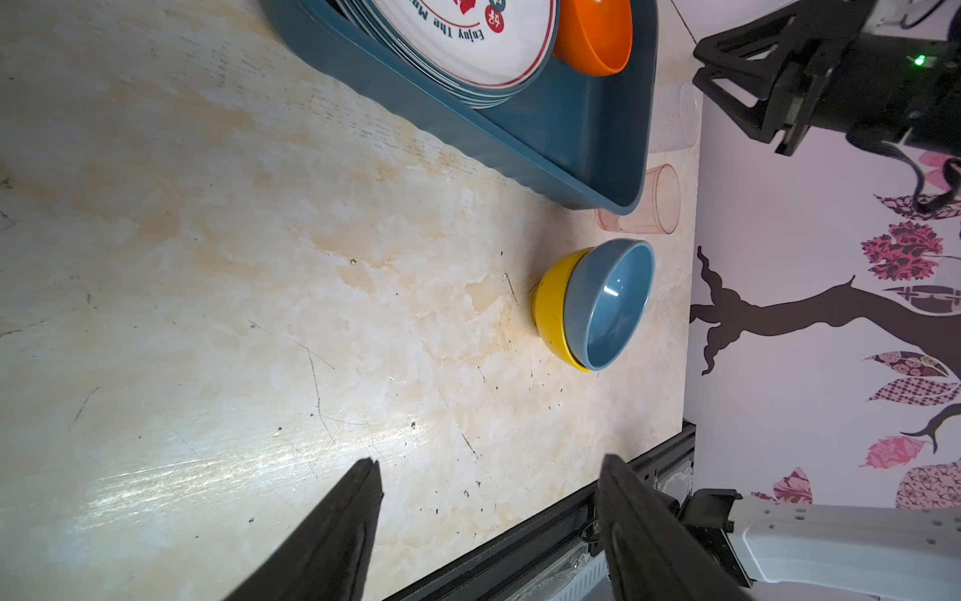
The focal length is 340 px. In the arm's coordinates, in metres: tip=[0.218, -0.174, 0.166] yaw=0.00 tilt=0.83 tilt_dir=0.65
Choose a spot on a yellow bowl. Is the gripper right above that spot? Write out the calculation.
Yellow bowl: at (552, 289)
Spot straight below the gripper: (316, 372)
Gap right in the image ≈ 0.184 m
Gap up in the image ≈ 0.049 m
Image right, in the arm's axes = (cos(yaw), sin(yaw)) = (cos(0.00), sin(0.00)) = (1.000, 0.000)
Image up, in the arm's axes = (-sin(yaw), cos(yaw)) = (0.000, 1.000)
Move = gap right × image right + gap up × image up = 0.184 × (1.000, 0.000) + 0.049 × (0.000, 1.000) = (0.184, 0.049) m
Goal = tip + move = (0.218, -0.174) + (0.184, 0.049) = (0.402, -0.125) m
Length of the move = √(0.184² + 0.049²) = 0.190 m
Lined up (within 0.02 m)? 0.190 ≥ 0.02, so no
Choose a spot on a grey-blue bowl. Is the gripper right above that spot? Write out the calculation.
Grey-blue bowl: at (592, 297)
Spot straight below the gripper: (316, 372)
Gap right in the image ≈ 0.178 m
Gap up in the image ≈ 0.043 m
Image right, in the arm's axes = (cos(yaw), sin(yaw)) = (cos(0.00), sin(0.00)) = (1.000, 0.000)
Image up, in the arm's axes = (-sin(yaw), cos(yaw)) = (0.000, 1.000)
Move = gap right × image right + gap up × image up = 0.178 × (1.000, 0.000) + 0.043 × (0.000, 1.000) = (0.178, 0.043) m
Goal = tip + move = (0.218, -0.174) + (0.178, 0.043) = (0.396, -0.131) m
Length of the move = √(0.178² + 0.043²) = 0.183 m
Lined up (within 0.02 m)? 0.183 ≥ 0.02, so no
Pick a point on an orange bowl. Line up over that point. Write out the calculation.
Orange bowl: at (588, 44)
Spot straight below the gripper: (316, 372)
Gap right in the image ≈ 0.204 m
Gap up in the image ≈ 0.249 m
Image right, in the arm's axes = (cos(yaw), sin(yaw)) = (cos(0.00), sin(0.00)) = (1.000, 0.000)
Image up, in the arm's axes = (-sin(yaw), cos(yaw)) = (0.000, 1.000)
Move = gap right × image right + gap up × image up = 0.204 × (1.000, 0.000) + 0.249 × (0.000, 1.000) = (0.204, 0.249) m
Goal = tip + move = (0.218, -0.174) + (0.204, 0.249) = (0.422, 0.075) m
Length of the move = √(0.204² + 0.249²) = 0.322 m
Lined up before moving (within 0.02 m)? 0.322 ≥ 0.02, so no
